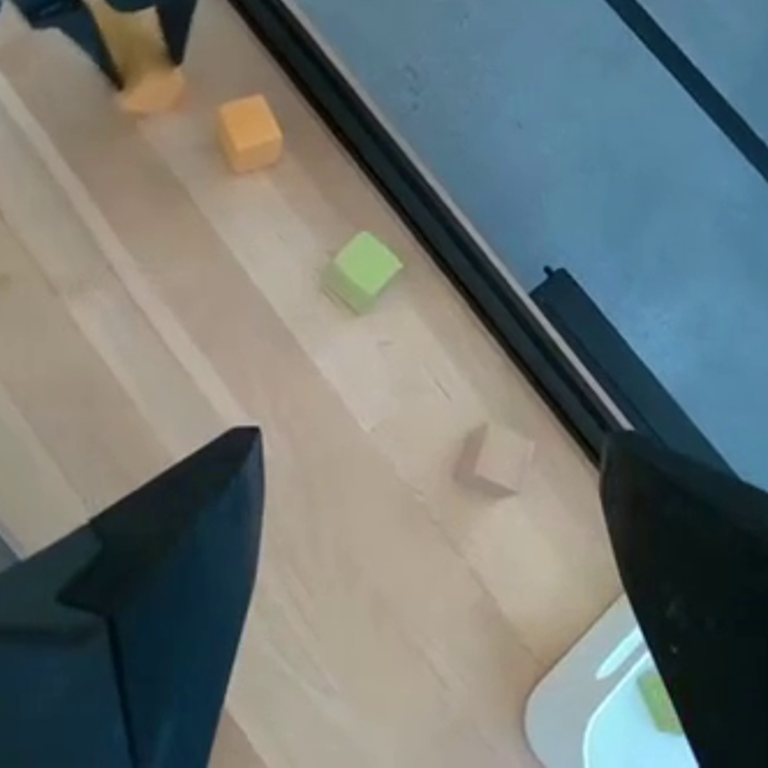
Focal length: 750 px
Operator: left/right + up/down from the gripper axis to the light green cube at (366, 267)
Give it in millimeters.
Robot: 5 to the left; 47 down
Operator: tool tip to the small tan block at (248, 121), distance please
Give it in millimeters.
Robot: 366
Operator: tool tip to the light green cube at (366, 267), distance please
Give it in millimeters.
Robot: 319
